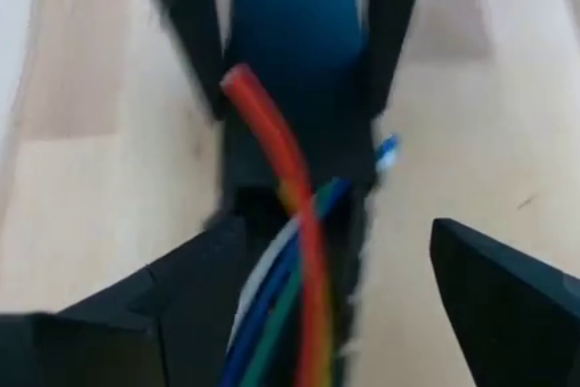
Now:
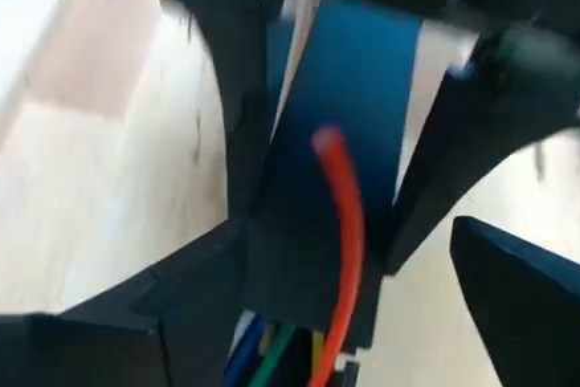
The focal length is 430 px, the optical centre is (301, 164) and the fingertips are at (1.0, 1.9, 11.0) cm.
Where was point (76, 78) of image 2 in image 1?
[62, 105]
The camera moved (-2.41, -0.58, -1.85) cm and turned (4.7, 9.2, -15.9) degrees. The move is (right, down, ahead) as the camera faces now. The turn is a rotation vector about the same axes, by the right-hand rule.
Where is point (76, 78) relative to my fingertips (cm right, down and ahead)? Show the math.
In image 1: (62, 105)
Lens distortion: small
With the camera's turn undone = (62, 105) rotated by (-4.7, -9.2, 15.9) degrees = (-9, 57)
Shift in x = -9 − 76 = -85 px
Pixels from centre = -9 − 301 = -310 px
Depth = (focal length × move right − pixels from centre × move ahead) / shift = (430 × (-2.41) − (-310) × (-1.85)) / (-85) = (-1036.3 − 573.5) / (-85) = -1609.8 / (-85) = 18.9 cm
Right of the camera = (x − centre x) × depth / focal length = (76 − 301) × 18.9 / 430 = -9.9 cm
Down from the camera = (y − centre y) × depth / focal length = (78 − 164) × 18.9 / 430 = -3.8 cm
From the fingertips = (right, down, depth) − fingertips = (-9.9, -3.8, 18.9) − (1.0, 1.9, 11.0) = (-10.9, -5.7, 7.9) cm
Between the fingers? no
